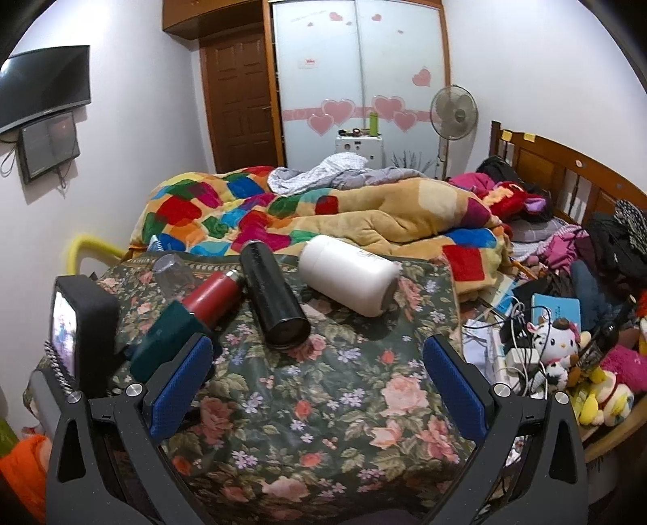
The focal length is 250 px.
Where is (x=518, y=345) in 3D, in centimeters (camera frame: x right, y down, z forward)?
(45.0, 17.4, 39.8)

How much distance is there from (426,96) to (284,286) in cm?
222.6

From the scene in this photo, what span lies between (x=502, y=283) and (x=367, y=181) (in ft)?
1.872

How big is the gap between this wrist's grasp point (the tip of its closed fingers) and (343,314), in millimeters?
233

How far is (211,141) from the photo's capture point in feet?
8.084

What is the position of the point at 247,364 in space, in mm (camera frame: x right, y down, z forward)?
(-89, 127, 301)

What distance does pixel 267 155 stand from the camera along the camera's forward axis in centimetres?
257.9

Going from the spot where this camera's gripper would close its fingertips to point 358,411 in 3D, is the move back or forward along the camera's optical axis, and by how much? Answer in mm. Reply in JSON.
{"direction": "forward", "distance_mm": 114}

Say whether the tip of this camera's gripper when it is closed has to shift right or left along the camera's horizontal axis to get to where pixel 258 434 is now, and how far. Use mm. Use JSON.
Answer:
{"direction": "left", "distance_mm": 64}

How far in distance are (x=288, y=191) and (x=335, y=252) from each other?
0.687 meters

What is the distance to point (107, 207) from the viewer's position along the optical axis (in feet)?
3.816

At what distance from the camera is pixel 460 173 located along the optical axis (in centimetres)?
174.7

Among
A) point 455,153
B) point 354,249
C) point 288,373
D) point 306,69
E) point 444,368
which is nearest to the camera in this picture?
point 444,368

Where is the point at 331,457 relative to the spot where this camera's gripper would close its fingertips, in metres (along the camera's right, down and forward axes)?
(0.015, 0.159, 0.072)

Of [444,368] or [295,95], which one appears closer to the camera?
[444,368]

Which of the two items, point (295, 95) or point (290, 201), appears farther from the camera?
point (295, 95)

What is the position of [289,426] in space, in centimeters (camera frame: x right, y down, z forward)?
(-2.8, 17.5, 23.3)

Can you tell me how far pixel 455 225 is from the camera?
0.650 m

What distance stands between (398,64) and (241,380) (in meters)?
2.340

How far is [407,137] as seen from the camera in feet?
6.142

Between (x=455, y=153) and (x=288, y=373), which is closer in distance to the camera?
(x=288, y=373)

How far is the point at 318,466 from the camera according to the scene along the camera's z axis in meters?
0.195

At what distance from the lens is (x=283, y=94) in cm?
172.8

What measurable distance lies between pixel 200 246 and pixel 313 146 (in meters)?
1.672

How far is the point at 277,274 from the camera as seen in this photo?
356 mm

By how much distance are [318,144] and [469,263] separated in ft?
5.954

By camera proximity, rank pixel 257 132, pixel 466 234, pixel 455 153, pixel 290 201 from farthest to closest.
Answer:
pixel 257 132 → pixel 455 153 → pixel 290 201 → pixel 466 234
